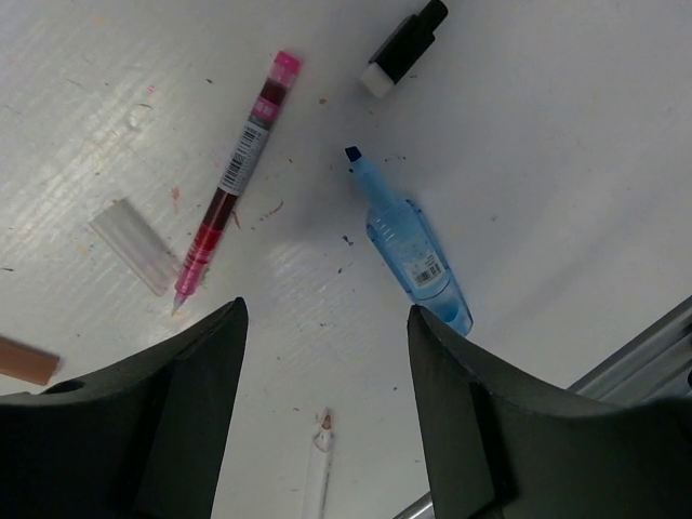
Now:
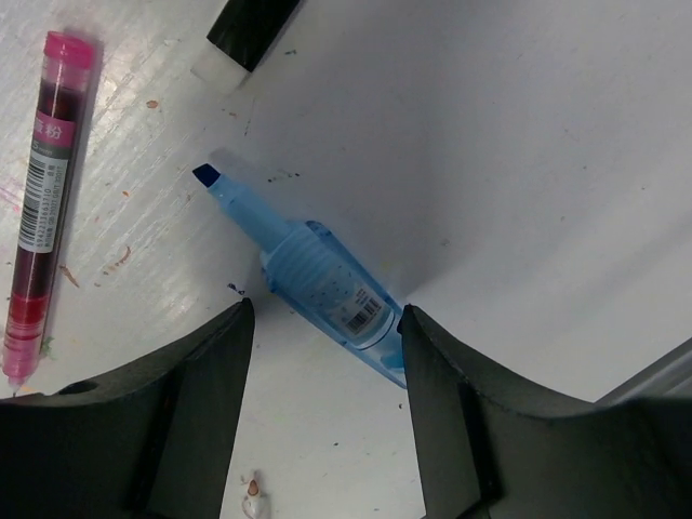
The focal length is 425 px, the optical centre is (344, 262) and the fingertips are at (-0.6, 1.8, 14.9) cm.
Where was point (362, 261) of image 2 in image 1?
[438, 227]
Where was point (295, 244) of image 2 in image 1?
[396, 213]
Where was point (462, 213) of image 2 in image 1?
[506, 197]
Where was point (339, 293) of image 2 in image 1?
[416, 253]
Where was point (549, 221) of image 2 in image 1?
[564, 206]
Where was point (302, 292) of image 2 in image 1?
[391, 247]
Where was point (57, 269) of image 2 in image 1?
[231, 213]
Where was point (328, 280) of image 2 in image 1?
[410, 243]
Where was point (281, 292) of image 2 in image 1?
[377, 244]
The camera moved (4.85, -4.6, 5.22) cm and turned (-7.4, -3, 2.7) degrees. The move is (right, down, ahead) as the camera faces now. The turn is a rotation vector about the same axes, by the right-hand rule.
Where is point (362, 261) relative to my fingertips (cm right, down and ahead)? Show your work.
In image 1: (438, 227)
Lens distortion: small
With the camera's turn undone = (438, 227) rotated by (7.4, 3, -2.7) degrees = (461, 165)
Disparity in x = 461 - 362 = 99 px
Pixels from centre = 461 - 344 = 117 px
Depth = (focal length × move right - pixels from centre × move ahead) / disparity = (425 × 4.85 - 117 × 5.22) / 99 = (2061.25 - 610.74) / 99 = 1450.51 / 99 = 14.7 cm
Right of the camera = (x - centre x) × depth / focal length = (362 - 344) × 14.7 / 425 = 0.6 cm
Down from the camera = (y - centre y) × depth / focal length = (261 - 262) × 14.7 / 425 = 0.0 cm
Offset = (right, down, depth) - fingertips = (0.6, 0.0, 14.7) - (-0.6, 1.8, 14.9) = (1.2, -1.8, -0.2) cm
Would closing now pinch that exact spot? maybe
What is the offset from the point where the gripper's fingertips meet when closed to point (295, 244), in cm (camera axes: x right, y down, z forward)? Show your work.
In image 1: (396, 213)
Lens distortion: small
With the camera's turn undone = (396, 213) rotated by (7.4, 3, -2.7) degrees = (417, 153)
Disparity in x = 417 - 295 = 122 px
Pixels from centre = 417 - 344 = 73 px
Depth = (focal length × move right - pixels from centre × move ahead) / disparity = (425 × 4.85 - 73 × 5.22) / 122 = (2061.25 - 381.06) / 122 = 1680.19 / 122 = 13.8 cm
Right of the camera = (x - centre x) × depth / focal length = (295 - 344) × 13.8 / 425 = -1.6 cm
Down from the camera = (y - centre y) × depth / focal length = (244 - 262) × 13.8 / 425 = -0.6 cm
Offset = (right, down, depth) - fingertips = (-1.6, -0.6, 13.8) - (-0.6, 1.8, 14.9) = (-1.0, -2.4, -1.1) cm
Would closing now pinch that exact spot? no
